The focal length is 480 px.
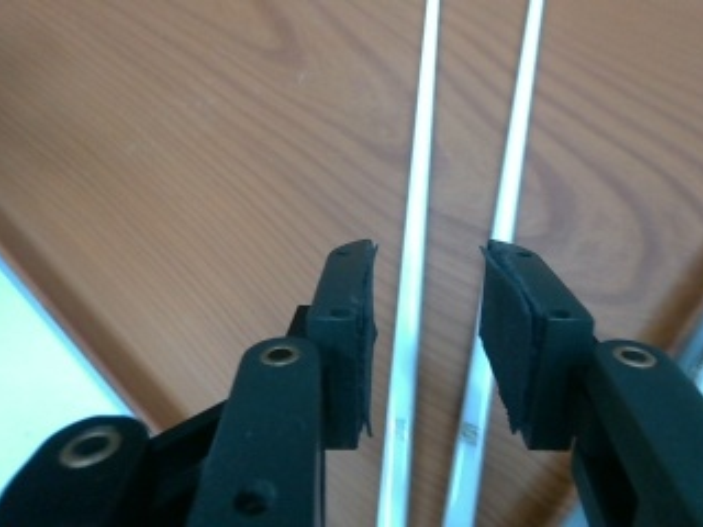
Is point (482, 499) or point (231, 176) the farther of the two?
point (231, 176)

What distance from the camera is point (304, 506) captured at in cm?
4.7

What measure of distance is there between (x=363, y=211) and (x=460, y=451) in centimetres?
8.0

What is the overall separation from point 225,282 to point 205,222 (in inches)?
0.94

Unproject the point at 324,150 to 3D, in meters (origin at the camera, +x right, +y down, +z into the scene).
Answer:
(-0.009, -0.040, 0.172)

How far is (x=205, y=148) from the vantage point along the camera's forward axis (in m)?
0.179

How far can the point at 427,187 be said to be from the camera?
0.160 m

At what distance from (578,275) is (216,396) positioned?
11.6cm

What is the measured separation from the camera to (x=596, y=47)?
0.174 metres

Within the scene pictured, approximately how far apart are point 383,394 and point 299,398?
79mm

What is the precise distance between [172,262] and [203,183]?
0.100ft

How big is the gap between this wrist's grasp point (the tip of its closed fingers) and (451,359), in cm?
3.6

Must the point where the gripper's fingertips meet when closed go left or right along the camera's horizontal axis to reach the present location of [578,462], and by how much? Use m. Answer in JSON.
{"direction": "right", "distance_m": 0.017}

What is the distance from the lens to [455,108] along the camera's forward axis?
0.561 ft

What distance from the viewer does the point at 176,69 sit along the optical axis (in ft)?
0.642

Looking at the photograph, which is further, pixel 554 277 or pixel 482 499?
pixel 482 499

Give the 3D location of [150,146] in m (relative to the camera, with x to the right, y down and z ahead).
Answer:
(-0.074, -0.044, 0.183)

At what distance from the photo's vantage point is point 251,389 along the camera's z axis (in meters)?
0.065

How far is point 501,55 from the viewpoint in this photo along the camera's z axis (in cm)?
17.7

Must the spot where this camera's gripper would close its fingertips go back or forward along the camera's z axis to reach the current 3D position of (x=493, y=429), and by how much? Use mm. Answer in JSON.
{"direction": "forward", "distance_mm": 18}

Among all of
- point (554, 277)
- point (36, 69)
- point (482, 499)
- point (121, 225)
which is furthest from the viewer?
point (36, 69)

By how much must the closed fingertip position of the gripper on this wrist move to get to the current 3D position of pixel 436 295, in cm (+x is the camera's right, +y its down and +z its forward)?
(0.9, 0.1, 3.5)

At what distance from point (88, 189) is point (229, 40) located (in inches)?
3.18

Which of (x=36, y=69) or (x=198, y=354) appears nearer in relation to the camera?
(x=198, y=354)

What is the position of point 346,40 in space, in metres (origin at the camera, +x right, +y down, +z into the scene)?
(-0.002, -0.089, 0.190)

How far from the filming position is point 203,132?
182 mm

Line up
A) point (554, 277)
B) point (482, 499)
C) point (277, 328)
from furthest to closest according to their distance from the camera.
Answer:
point (277, 328), point (482, 499), point (554, 277)
